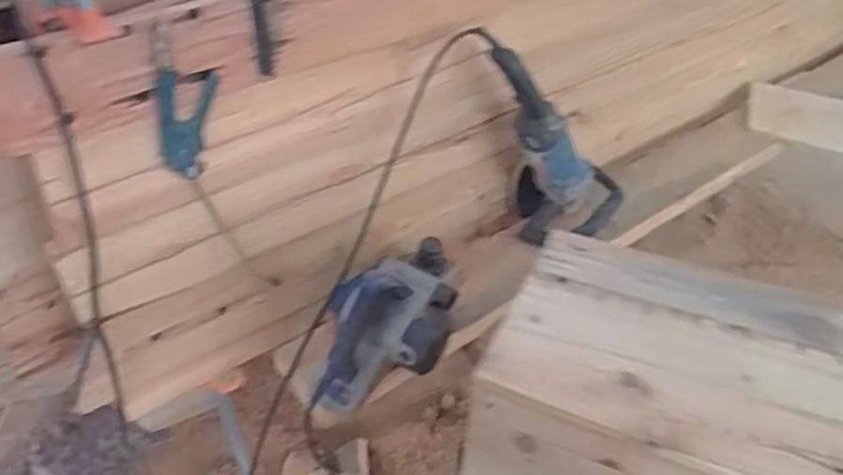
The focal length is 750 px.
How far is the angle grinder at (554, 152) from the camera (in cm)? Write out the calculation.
Opposite edges: (511, 49), (537, 245)
Actual size ≈ 32.4 cm
Apparent size = √((537 − 511)² + (245 − 49)²) = 198 px
Distance = focal length × actual size / apparent size = 750 × 32.4 / 198 = 122.7 cm
